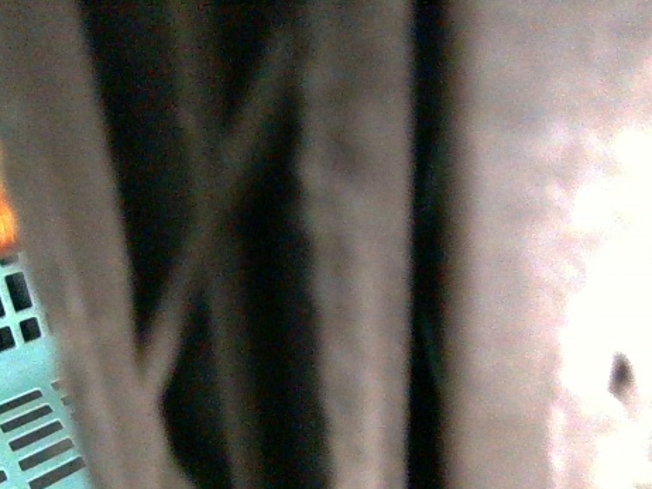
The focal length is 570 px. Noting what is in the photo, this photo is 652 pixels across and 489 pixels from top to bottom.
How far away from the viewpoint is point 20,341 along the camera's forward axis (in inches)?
11.15

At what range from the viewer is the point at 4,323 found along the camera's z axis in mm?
276

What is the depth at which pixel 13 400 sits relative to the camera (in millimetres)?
284

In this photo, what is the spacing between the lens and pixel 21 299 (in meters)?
0.28
